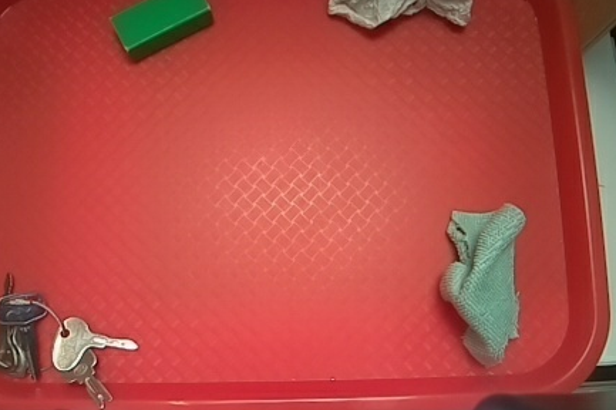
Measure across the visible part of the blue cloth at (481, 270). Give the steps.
Actual size ≈ 9.6 cm
Edge pixels: (476, 358), (485, 212)
Apparent size = √((485 − 476)² + (358 − 212)²) = 146 px
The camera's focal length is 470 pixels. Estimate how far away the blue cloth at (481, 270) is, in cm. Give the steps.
Distance = focal length × actual size ÷ apparent size = 470 × 9.6 ÷ 146 = 30.9 cm
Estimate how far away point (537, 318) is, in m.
0.307
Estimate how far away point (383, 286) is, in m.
0.310
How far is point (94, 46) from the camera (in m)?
0.330
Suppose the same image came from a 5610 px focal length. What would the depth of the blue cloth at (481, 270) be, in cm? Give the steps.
Distance = focal length × actual size ÷ apparent size = 5610 × 9.6 ÷ 146 = 368.9 cm
